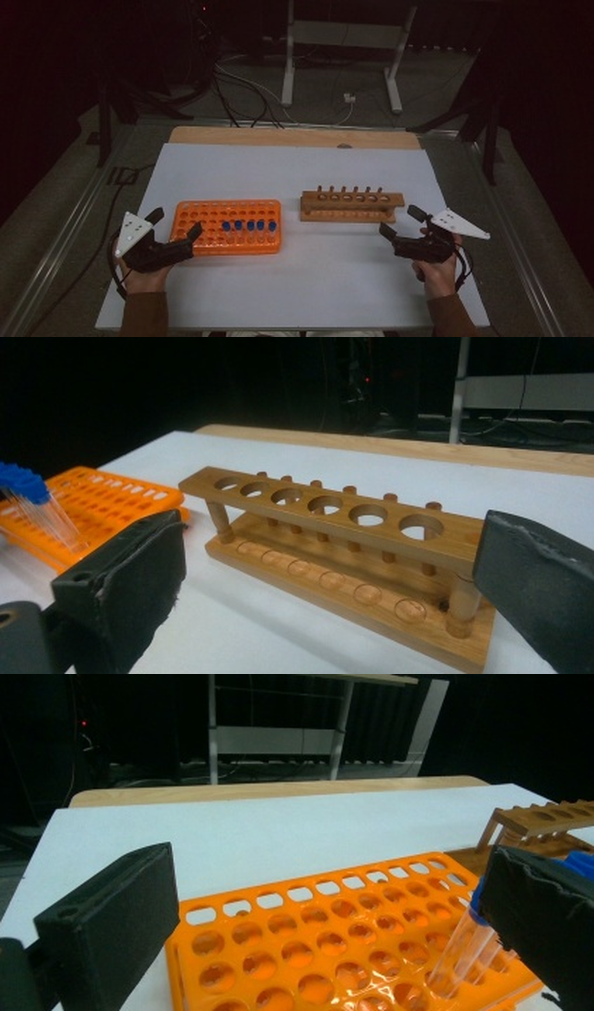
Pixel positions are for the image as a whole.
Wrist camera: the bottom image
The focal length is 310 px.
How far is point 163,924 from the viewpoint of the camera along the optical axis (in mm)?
80

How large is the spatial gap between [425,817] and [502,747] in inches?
40.96

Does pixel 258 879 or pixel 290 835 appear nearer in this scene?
pixel 258 879

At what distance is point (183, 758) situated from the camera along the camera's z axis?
2.150m

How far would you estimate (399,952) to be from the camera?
0.184 metres

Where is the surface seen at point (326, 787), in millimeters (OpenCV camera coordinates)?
(54, -102, 568)

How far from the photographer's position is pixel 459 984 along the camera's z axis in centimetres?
16.4

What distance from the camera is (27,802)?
1.174m

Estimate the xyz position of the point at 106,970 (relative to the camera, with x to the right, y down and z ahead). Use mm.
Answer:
(-37, 25, 59)

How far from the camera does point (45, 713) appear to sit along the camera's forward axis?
3.619 ft

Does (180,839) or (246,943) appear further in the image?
(180,839)

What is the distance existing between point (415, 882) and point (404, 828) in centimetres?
19.5

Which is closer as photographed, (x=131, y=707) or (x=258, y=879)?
(x=258, y=879)

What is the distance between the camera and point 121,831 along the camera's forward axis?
0.339 metres

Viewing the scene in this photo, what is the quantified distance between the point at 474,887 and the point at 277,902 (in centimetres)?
16.1

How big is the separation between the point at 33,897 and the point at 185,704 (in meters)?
2.004

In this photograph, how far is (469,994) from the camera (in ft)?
0.544
